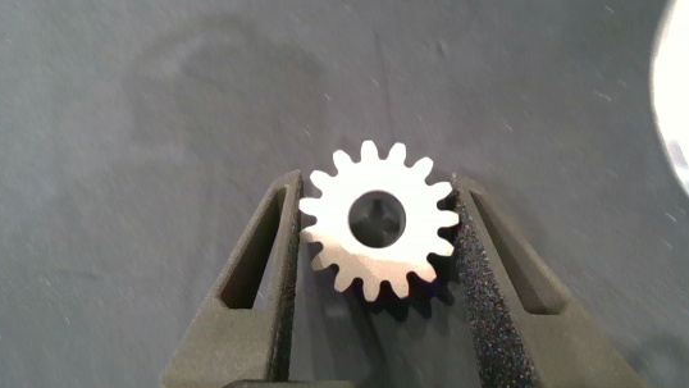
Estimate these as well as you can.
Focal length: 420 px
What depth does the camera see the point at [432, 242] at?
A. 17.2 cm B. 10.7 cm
B
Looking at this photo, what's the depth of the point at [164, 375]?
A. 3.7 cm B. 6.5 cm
B
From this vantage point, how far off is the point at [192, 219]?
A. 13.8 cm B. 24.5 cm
A
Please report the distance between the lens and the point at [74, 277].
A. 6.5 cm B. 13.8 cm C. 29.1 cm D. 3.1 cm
B
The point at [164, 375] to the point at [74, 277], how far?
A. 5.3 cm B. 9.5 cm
B
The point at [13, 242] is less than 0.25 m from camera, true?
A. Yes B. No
A
